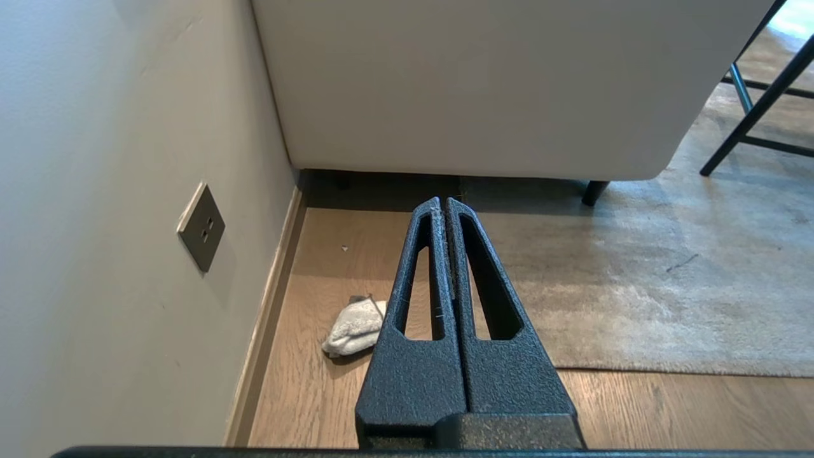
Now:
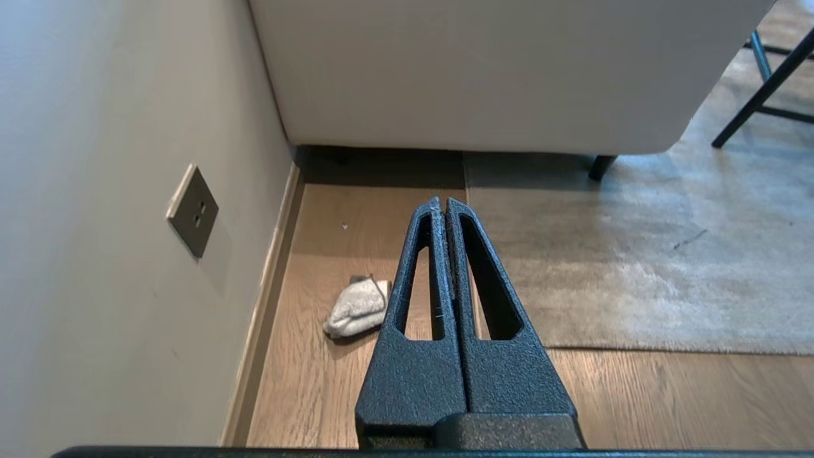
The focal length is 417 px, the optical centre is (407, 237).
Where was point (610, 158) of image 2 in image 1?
[602, 183]
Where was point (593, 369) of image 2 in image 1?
[589, 390]
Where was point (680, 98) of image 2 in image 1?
[666, 127]
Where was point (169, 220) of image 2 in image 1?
[179, 234]
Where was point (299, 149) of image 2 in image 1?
[302, 174]
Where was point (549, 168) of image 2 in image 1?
[544, 193]
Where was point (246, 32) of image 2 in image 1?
[256, 62]
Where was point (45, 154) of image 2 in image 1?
[74, 166]
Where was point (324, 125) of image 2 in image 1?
[327, 150]
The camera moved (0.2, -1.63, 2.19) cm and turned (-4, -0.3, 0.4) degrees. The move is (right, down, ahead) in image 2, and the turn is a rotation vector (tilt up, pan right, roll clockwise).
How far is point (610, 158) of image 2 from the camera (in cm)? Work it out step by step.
In image 1: (602, 183)
Lens distortion: small
With the camera's turn undone = (602, 183) rotated by (4, 0.3, -0.4) degrees = (606, 152)
Shift in y = 152 − 158 = -6 px, too small to triangulate
Estimated depth ≈ 101.0 cm
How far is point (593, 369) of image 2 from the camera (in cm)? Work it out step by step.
In image 1: (589, 390)
Lens distortion: small
With the camera's turn undone = (589, 390) rotated by (4, 0.3, -0.4) degrees = (588, 357)
Shift in y = 357 − 369 = -12 px
Pixels from centre = 357 − 237 = 120 px
Depth = (focal length × move down − pixels from centre × move ahead) ÷ shift = (417 × (-1.63) − 120 × 2.19) ÷ (-12) = (-679.71 − 262.8) ÷ (-12) = -942.51 ÷ (-12) = 78.5 cm
